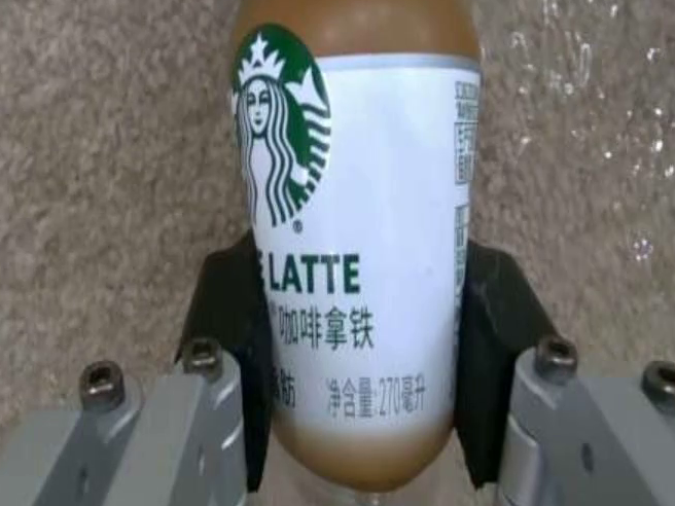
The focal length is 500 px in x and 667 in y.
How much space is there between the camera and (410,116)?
3.48 inches

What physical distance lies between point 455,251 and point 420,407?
0.024 meters

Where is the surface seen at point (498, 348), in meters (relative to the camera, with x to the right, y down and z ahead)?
(0.030, 0.013, 0.095)

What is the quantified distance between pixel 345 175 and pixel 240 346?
30 mm

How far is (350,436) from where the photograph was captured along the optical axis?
9.9 cm

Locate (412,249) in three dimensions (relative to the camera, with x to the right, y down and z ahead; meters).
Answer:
(0.014, -0.001, 0.095)

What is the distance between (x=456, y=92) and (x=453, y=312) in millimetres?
33

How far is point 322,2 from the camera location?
0.085 m

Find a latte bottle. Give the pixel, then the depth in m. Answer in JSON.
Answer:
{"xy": [357, 224], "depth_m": 0.092}

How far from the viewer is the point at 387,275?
0.095 m

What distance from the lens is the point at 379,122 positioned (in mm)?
87

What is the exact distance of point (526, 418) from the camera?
0.294 ft

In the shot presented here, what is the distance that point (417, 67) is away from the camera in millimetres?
87

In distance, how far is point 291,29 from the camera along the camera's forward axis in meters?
0.086

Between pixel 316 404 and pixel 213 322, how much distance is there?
2.4cm
